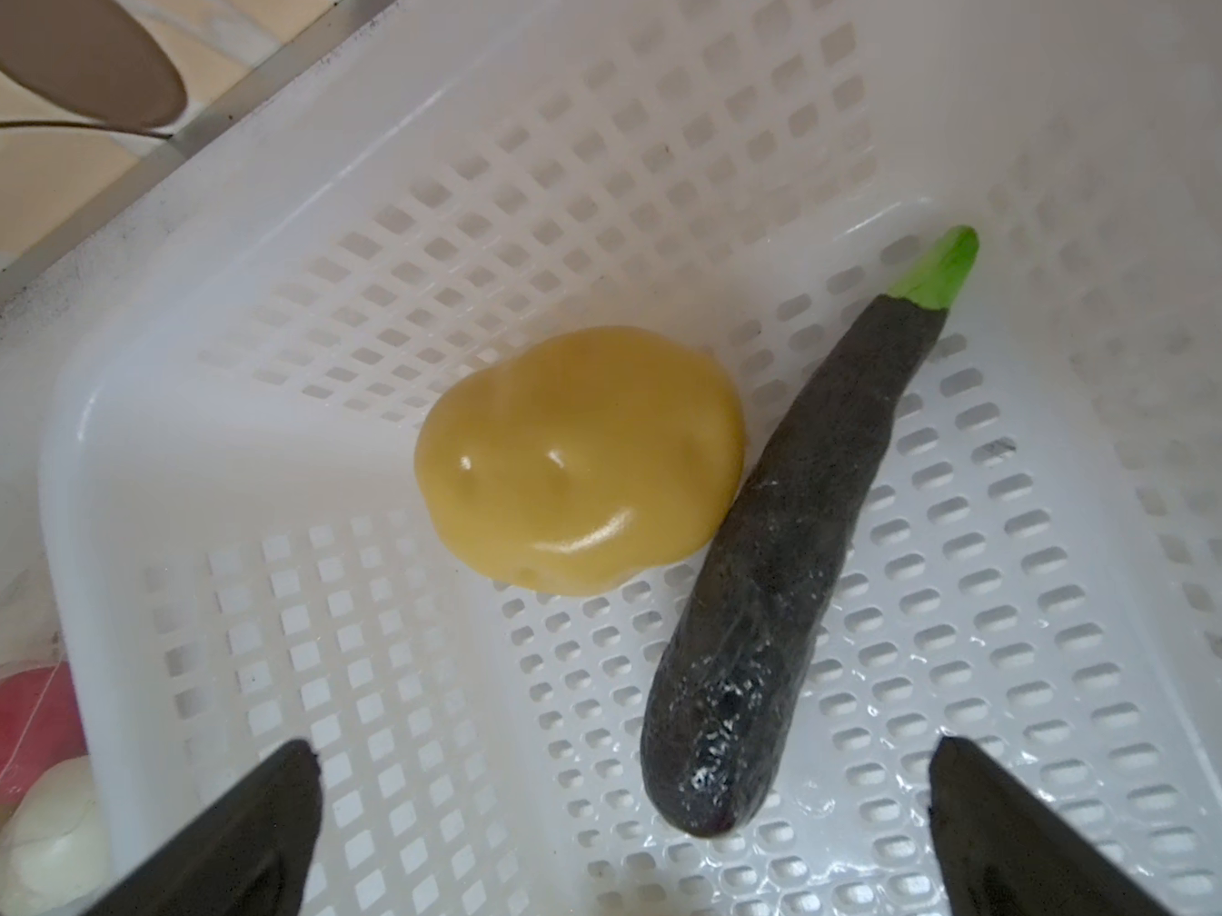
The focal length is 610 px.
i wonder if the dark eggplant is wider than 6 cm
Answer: No
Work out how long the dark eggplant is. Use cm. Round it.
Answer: 14 cm
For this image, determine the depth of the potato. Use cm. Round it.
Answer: 15 cm
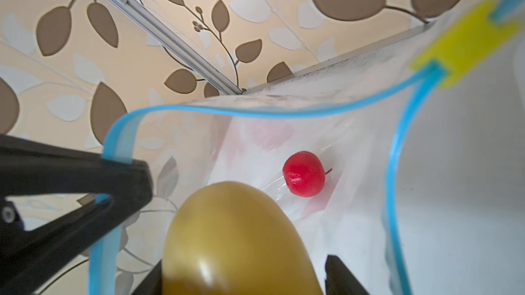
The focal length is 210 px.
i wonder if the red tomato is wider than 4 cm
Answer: Yes
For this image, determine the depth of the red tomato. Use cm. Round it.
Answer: 32 cm
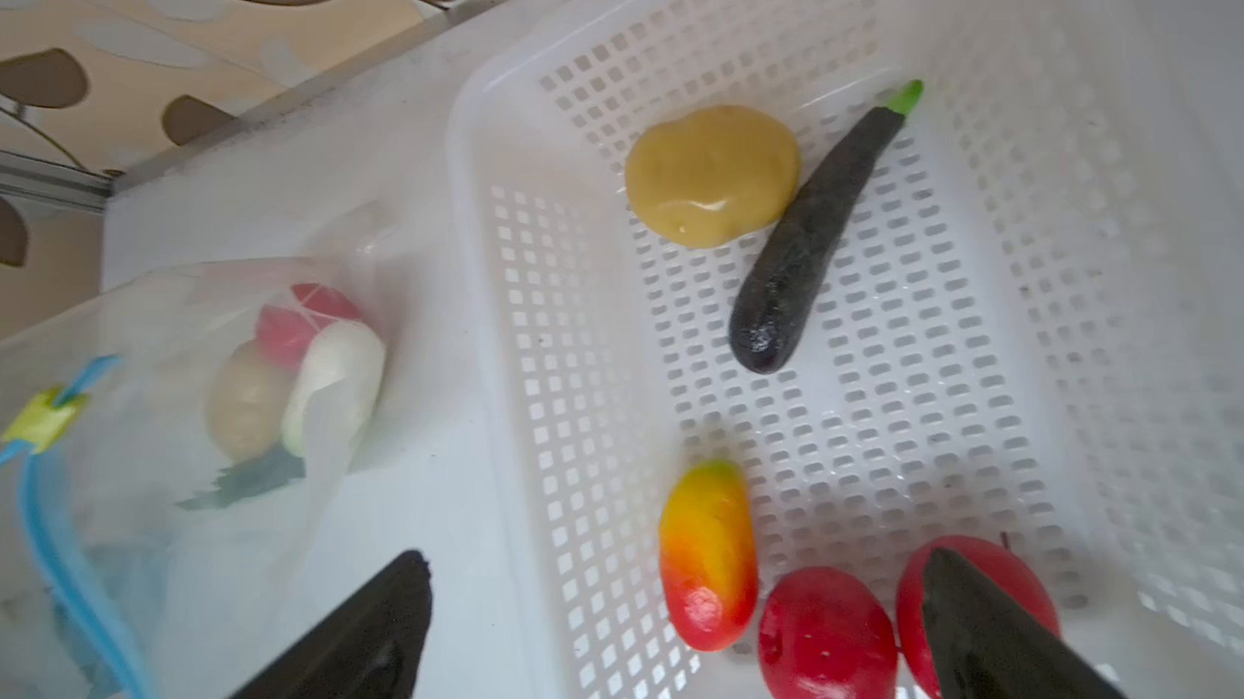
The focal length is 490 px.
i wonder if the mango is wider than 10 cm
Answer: No
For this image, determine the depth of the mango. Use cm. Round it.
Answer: 24 cm
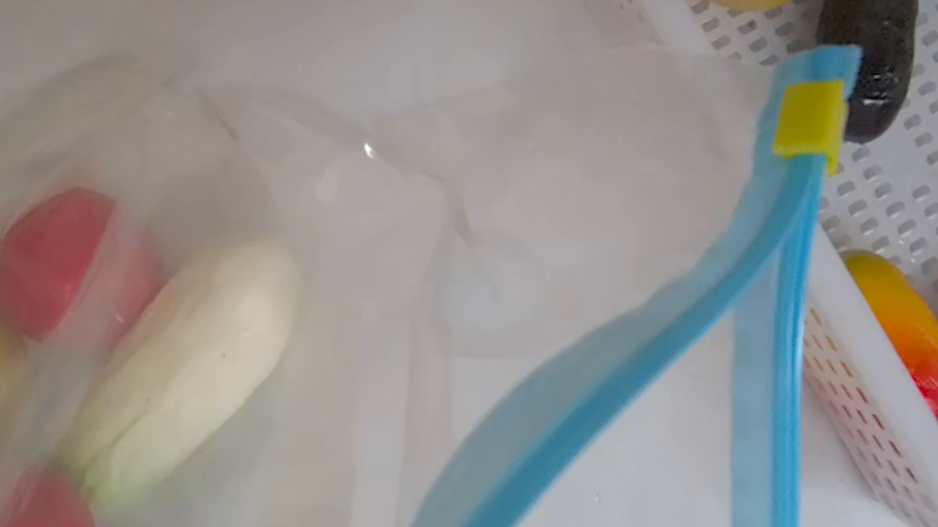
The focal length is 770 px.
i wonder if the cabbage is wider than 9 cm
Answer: No
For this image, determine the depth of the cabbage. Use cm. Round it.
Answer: 28 cm
